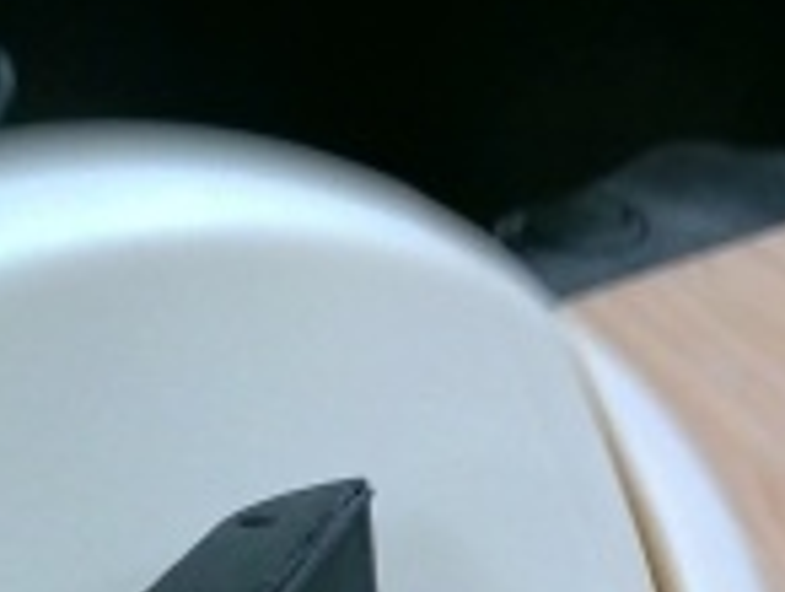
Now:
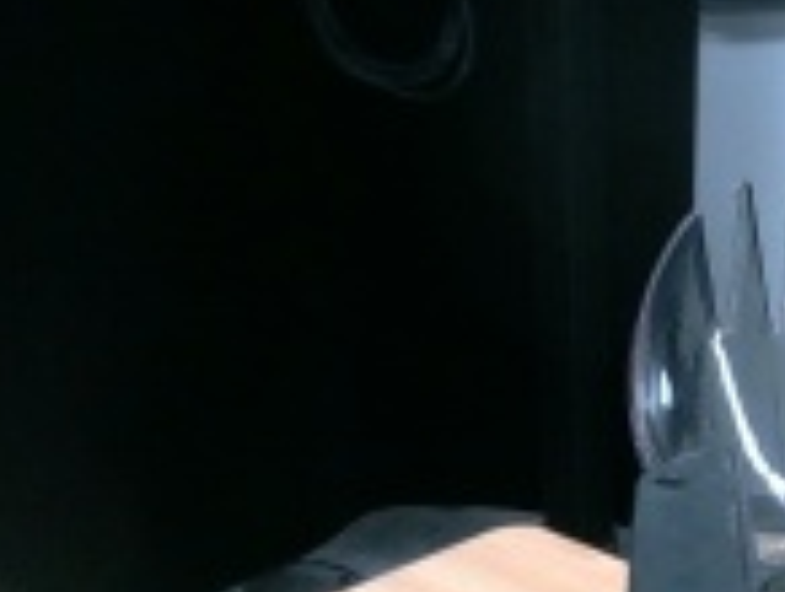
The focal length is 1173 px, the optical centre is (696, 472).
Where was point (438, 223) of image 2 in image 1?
out of view
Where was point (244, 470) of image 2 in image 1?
[539, 84]
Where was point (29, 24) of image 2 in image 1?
out of view
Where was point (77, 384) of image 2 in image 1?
out of view
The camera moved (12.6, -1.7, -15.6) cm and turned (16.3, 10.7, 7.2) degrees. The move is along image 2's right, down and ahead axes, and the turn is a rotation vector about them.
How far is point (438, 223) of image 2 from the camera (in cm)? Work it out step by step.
In image 1: out of view, so can't triangulate
Estimated depth ≈ 178.1 cm
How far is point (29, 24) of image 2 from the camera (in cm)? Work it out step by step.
In image 1: out of view, so can't triangulate
Estimated depth ≈ 130.5 cm
